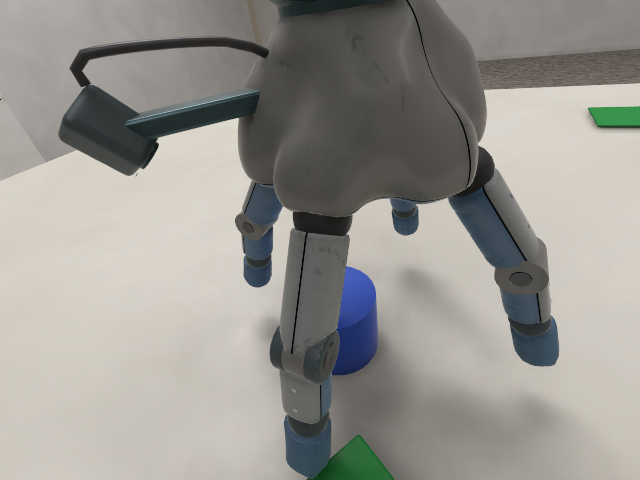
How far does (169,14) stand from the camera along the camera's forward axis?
13.089 ft

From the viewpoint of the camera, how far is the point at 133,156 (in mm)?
109

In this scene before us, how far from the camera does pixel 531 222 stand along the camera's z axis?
33.1cm

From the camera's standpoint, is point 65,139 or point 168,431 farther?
point 168,431

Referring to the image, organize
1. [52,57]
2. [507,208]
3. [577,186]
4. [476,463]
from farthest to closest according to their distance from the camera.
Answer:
1. [52,57]
2. [577,186]
3. [476,463]
4. [507,208]

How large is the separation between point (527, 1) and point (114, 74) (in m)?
5.22

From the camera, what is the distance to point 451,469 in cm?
17.1

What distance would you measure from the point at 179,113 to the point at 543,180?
0.43 m

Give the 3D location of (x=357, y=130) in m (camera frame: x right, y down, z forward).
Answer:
(0.011, -0.033, 0.096)

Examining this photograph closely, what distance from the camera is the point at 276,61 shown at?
4.37 inches

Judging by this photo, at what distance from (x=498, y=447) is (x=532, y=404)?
36mm

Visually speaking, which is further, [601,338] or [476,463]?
[601,338]

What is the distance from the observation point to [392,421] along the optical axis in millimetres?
195

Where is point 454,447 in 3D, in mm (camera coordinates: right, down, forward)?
(76, 117, 179)

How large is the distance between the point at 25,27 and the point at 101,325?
3972 mm

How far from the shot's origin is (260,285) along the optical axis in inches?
9.77

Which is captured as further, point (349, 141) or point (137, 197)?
point (137, 197)

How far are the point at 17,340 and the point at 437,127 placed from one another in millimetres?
394

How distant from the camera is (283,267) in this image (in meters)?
0.33

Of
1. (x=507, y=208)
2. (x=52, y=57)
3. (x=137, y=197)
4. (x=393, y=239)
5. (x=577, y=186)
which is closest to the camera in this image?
(x=507, y=208)

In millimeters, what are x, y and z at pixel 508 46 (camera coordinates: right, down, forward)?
(2694, -2766, 4562)

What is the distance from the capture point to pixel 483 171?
0.12 meters

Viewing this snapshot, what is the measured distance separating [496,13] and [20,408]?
19.442ft
